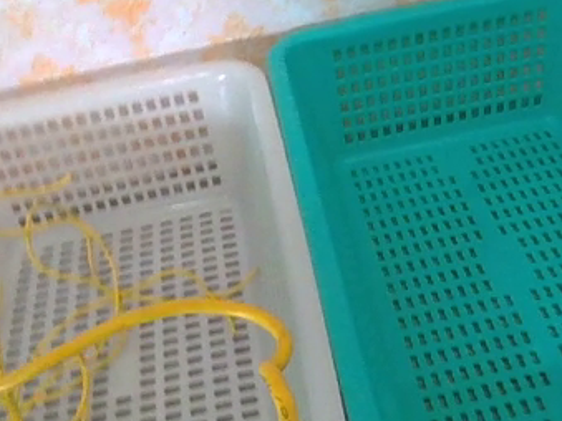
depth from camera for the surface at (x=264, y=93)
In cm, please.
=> 44.3 centimetres.
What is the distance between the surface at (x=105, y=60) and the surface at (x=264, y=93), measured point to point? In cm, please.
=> 13.4 centimetres.
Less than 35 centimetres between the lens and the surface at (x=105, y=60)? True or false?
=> False.
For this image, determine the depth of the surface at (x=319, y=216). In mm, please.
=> 354 millimetres.
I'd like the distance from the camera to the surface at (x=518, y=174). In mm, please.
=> 496 millimetres.
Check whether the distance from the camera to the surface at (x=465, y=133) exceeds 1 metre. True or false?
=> False.
